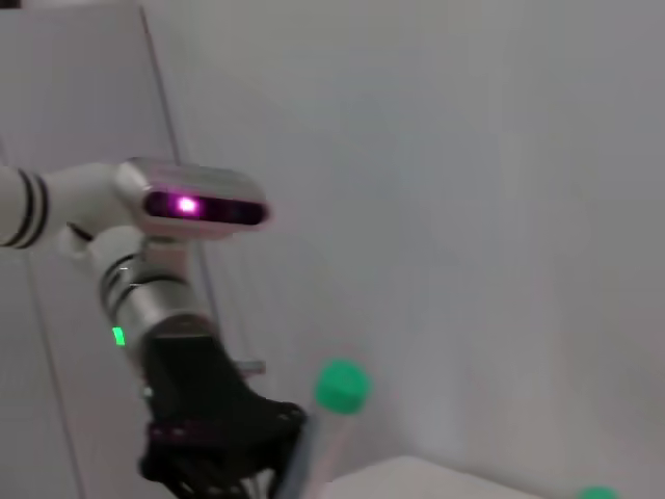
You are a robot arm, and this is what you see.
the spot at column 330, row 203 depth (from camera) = 96.2 centimeters.
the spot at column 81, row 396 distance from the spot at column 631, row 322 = 94.6 centimeters.
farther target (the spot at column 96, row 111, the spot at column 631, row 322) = The spot at column 96, row 111.
